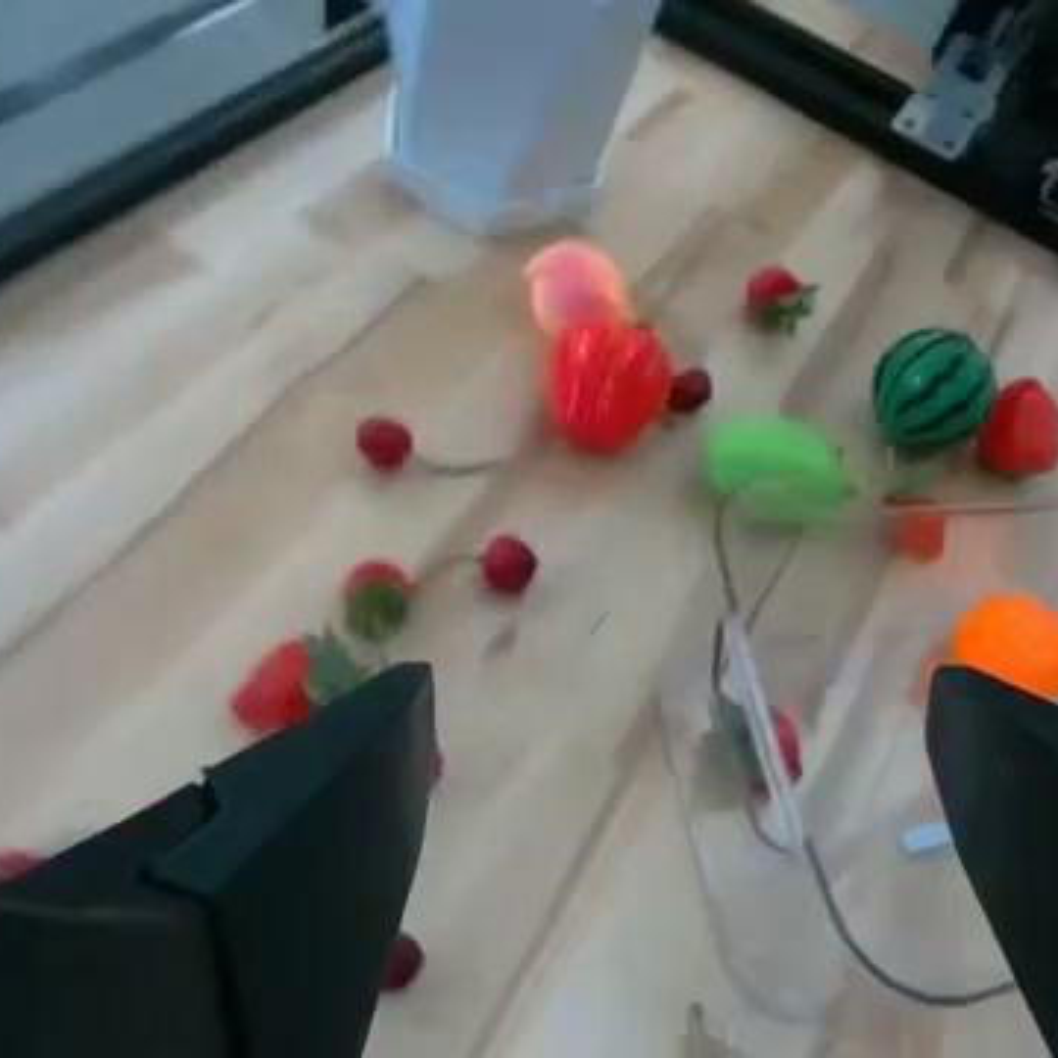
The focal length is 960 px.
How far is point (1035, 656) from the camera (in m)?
0.401
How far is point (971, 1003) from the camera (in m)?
0.351
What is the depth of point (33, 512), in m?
0.368
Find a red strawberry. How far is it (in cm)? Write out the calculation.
Location: (1024, 430)
Endpoints: (1006, 473), (1047, 392)
Span in pixels = √((1047 - 1006)² + (473 - 392)²) = 91 px
Actual span ≈ 4.6 cm
Depth = focal length × actual span / span in pixels = 960 × 4.6 / 91 = 48.5 cm
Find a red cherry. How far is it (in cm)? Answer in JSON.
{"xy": [386, 439], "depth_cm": 40.5}
